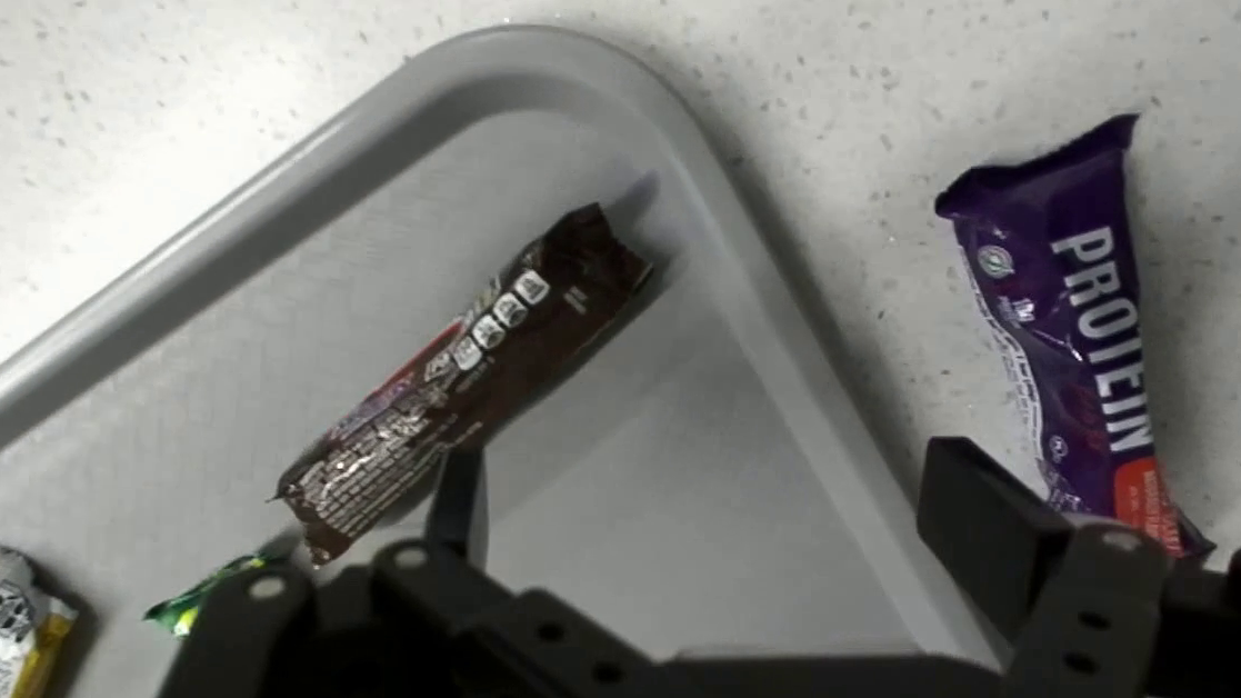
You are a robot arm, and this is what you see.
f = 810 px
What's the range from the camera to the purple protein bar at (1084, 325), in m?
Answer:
0.208 m
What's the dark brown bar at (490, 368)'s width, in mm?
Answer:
34 mm
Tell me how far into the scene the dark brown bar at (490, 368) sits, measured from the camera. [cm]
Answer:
22.0 cm
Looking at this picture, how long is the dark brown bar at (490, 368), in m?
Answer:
0.132 m
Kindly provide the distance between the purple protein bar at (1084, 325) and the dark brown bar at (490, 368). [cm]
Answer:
15.4 cm
